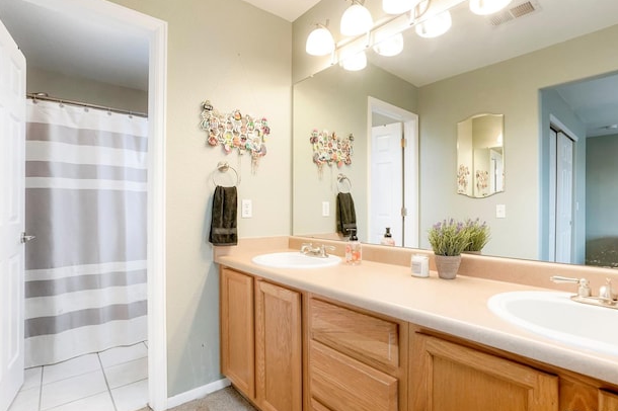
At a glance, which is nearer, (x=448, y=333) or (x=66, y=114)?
(x=448, y=333)

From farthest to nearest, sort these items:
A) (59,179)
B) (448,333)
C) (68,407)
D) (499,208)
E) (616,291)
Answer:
1. (59,179)
2. (68,407)
3. (499,208)
4. (616,291)
5. (448,333)

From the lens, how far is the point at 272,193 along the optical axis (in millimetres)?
2186

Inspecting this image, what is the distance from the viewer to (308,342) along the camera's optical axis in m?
1.30

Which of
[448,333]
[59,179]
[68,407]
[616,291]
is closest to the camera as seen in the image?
[448,333]

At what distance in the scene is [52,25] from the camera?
2.12m

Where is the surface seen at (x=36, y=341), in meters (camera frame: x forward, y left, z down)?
(2.23, 1.93, 0.97)

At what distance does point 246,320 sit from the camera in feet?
5.40

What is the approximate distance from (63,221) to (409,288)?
2502 mm

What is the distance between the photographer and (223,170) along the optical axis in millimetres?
1956

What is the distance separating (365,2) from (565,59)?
107 cm

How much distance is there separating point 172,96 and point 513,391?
191 cm

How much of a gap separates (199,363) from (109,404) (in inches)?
20.7

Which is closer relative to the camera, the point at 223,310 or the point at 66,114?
the point at 223,310

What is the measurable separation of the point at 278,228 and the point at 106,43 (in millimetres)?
1869

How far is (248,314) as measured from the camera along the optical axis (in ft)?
5.33

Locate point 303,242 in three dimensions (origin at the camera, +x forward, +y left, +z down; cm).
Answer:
(215, 4, 25)

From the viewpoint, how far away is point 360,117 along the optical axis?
1.97 meters

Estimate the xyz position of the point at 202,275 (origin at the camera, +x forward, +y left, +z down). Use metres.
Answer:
(1.88, 0.63, 0.42)

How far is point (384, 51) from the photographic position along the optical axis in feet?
5.77

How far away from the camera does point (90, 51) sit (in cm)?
246

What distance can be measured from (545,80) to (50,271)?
3.13 metres

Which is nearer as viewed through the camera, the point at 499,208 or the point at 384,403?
the point at 384,403
